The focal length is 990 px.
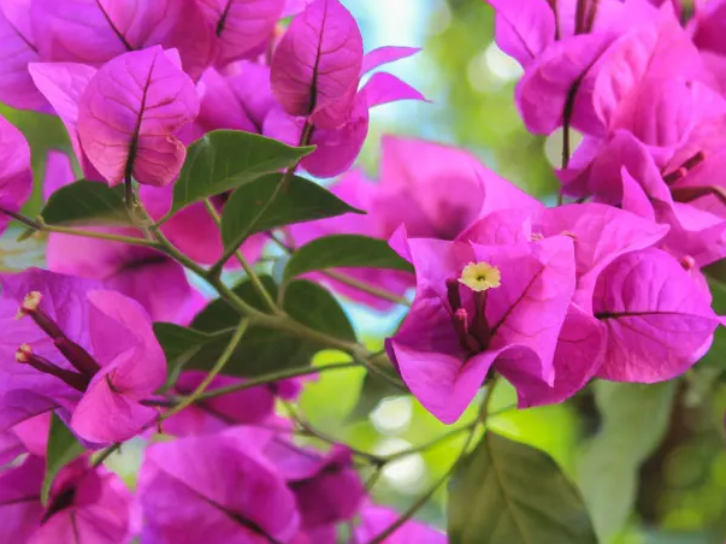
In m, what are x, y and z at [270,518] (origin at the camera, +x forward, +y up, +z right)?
(0.47, -0.12, -0.04)

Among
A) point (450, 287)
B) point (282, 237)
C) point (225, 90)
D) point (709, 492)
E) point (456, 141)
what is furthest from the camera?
point (456, 141)

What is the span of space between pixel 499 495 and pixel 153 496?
0.16 metres

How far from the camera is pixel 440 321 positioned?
1.21 feet

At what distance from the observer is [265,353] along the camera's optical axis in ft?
1.56

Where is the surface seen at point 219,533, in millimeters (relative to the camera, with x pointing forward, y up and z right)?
(468, -124, -68)

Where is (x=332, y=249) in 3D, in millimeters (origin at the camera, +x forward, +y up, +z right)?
(417, 9, -13)

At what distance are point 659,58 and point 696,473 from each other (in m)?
1.07

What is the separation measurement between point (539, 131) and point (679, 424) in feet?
3.27

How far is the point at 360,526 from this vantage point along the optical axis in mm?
599

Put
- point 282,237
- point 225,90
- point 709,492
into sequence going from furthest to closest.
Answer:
point 709,492
point 282,237
point 225,90

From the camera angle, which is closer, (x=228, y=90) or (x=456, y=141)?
(x=228, y=90)

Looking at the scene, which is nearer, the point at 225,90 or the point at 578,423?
the point at 225,90

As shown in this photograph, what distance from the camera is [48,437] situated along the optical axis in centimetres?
37

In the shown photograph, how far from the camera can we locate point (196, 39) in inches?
16.1

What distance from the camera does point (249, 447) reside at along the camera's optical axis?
1.56 ft

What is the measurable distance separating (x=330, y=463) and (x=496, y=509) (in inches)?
4.4

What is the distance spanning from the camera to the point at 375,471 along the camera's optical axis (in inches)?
20.1

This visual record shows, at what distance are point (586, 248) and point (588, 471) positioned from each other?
27 cm

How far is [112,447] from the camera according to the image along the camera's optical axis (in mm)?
397

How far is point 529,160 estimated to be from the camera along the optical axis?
7.45ft

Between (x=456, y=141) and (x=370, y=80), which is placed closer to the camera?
(x=370, y=80)
